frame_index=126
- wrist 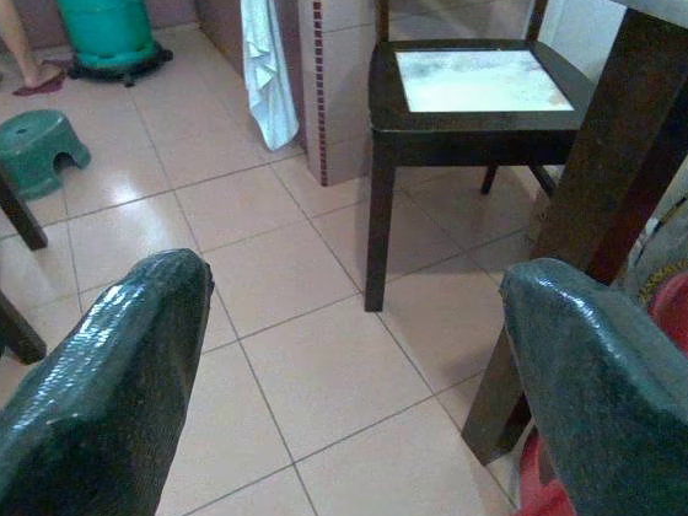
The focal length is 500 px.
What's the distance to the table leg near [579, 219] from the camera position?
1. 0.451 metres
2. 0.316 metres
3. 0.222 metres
1
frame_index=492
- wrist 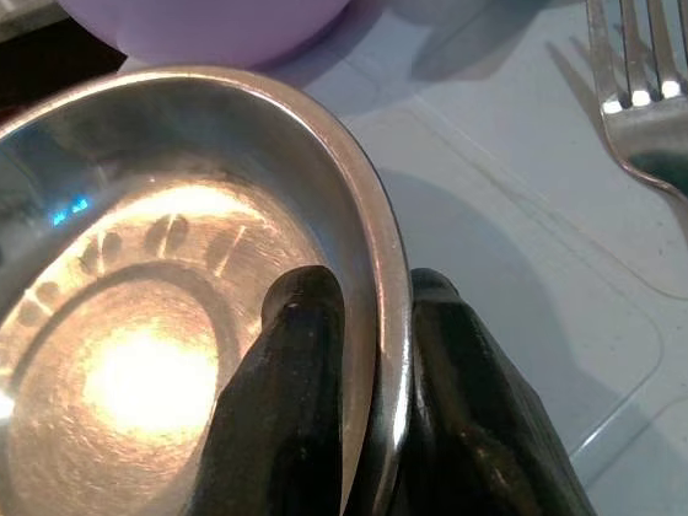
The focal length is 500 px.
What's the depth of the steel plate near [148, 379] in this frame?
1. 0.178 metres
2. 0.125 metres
2
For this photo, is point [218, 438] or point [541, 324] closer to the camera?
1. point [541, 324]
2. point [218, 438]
2
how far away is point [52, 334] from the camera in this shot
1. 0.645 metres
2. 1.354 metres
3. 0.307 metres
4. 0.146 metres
4
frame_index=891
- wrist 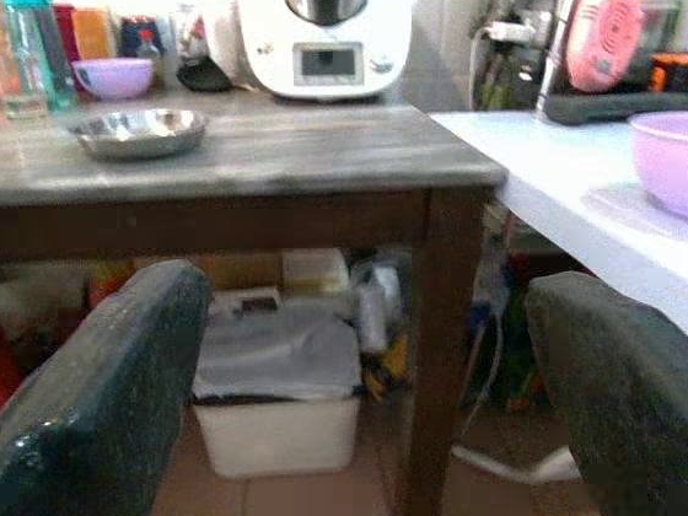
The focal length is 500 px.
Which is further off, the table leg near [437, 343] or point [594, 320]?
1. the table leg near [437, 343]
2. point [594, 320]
1
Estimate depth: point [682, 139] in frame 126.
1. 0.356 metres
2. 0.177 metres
1
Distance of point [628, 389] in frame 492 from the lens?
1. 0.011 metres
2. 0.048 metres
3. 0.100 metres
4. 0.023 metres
3
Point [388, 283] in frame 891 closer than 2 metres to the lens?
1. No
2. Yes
2
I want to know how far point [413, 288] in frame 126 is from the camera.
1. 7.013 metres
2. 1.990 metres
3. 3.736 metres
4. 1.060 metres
4
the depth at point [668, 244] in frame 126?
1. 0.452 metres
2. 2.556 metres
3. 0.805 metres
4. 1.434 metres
3
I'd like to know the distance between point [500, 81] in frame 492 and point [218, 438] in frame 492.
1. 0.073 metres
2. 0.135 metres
2
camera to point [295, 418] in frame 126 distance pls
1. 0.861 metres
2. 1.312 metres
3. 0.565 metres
1
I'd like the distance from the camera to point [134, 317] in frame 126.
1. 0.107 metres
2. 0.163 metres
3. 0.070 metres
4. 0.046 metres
3
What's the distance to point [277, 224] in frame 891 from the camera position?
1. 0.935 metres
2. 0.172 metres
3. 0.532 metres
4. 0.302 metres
3
